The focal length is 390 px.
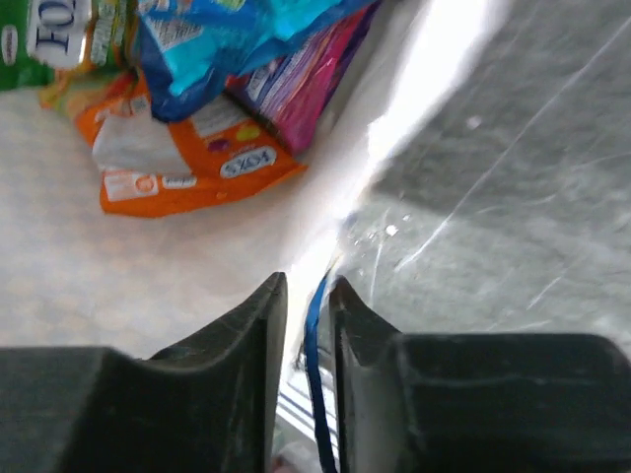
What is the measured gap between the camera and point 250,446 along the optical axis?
88mm

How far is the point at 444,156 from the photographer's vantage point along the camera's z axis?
260 mm

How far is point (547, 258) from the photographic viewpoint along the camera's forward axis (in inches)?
9.42

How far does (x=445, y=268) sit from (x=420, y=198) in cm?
5.3

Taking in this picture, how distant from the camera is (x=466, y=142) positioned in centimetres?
25.0

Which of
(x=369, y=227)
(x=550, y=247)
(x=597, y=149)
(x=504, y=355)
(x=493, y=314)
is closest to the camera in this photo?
(x=504, y=355)

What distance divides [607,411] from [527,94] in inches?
9.39

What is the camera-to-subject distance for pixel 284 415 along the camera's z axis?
1.290 ft

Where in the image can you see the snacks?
[197,149]

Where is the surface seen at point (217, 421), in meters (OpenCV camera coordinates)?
(-0.017, 0.030, 0.061)

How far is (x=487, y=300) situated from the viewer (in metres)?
0.266

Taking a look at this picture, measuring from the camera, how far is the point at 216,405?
0.061 metres

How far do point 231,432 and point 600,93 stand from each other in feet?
0.797

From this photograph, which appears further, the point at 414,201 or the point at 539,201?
the point at 414,201

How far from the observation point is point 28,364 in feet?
0.108

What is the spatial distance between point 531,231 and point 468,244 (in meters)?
0.040

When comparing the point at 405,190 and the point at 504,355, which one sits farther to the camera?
the point at 405,190

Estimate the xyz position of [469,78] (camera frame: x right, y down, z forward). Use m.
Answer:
(0.092, -0.097, 0.241)
